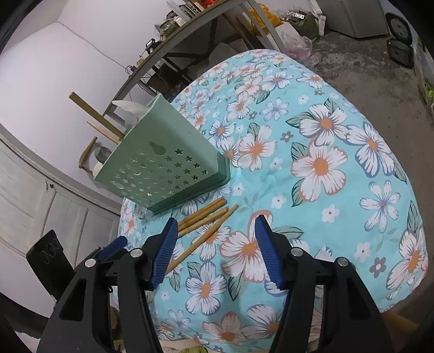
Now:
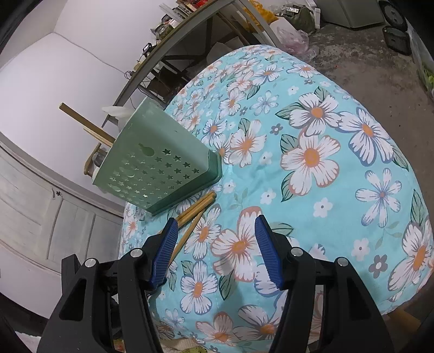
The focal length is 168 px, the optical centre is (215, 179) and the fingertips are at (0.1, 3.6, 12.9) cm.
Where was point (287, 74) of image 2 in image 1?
[297, 83]
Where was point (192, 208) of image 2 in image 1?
[203, 209]
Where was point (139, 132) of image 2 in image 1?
[152, 130]
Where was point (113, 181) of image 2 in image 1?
[117, 178]
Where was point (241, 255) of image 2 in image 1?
[251, 257]
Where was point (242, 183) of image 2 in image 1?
[252, 187]
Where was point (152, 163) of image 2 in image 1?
[162, 162]
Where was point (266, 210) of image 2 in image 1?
[277, 213]
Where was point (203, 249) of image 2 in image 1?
[211, 251]
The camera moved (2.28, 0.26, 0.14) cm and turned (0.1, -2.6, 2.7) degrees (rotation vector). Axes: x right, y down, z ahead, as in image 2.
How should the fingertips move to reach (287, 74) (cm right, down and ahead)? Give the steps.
Same point in image 1: (297, 83)
Lens distortion: too large to triangulate
Depth by eye ~ 21.6 cm
Right of the camera ~ 11.9 cm
Down from the camera ~ -17.2 cm
From the fingertips = (right, down, depth) - fingertips = (11.9, -17.2, 21.6) - (0.1, 3.6, 12.9) = (11.8, -20.8, 8.7) cm
If I closed now, would that point be between the fingertips? no
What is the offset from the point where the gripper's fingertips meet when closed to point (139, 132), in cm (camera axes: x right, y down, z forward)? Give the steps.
Same point in image 1: (152, 130)
Lens distortion: too large to triangulate
Depth by eye ~ 16.9 cm
Right of the camera ~ -8.4 cm
Down from the camera ~ -5.2 cm
From the fingertips = (right, down, depth) - fingertips = (-8.4, -5.2, 16.9) - (0.1, 3.6, 12.9) = (-8.5, -8.8, 4.0) cm
If I closed now, would that point be between the fingertips? no
